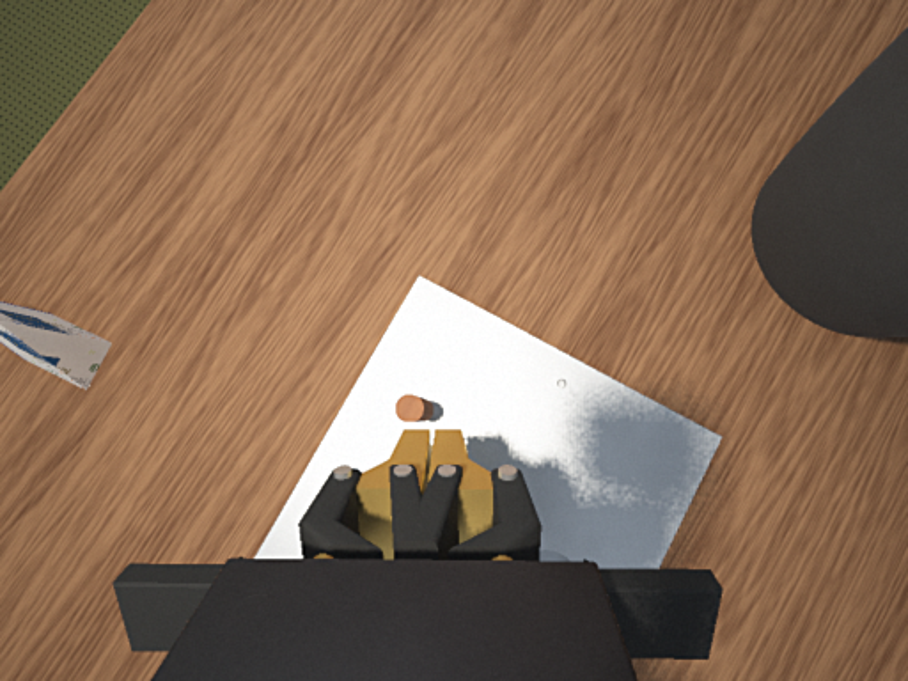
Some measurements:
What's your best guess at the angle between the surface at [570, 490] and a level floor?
about 0°
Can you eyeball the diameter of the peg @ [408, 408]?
about 1.2 cm
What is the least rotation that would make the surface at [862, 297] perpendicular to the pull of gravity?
about 85°
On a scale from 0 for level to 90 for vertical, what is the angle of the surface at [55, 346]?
about 90°
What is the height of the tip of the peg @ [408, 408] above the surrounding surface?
about 4.1 cm
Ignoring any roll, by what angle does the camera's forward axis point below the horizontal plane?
about 80°
